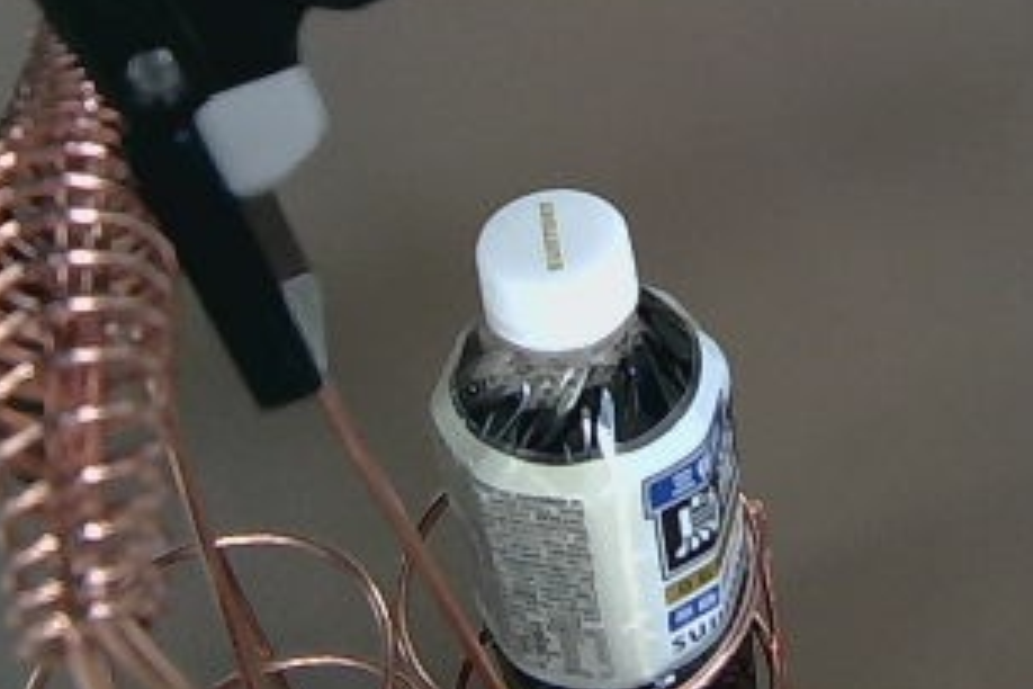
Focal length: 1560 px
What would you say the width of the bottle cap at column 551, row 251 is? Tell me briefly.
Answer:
3.1 cm
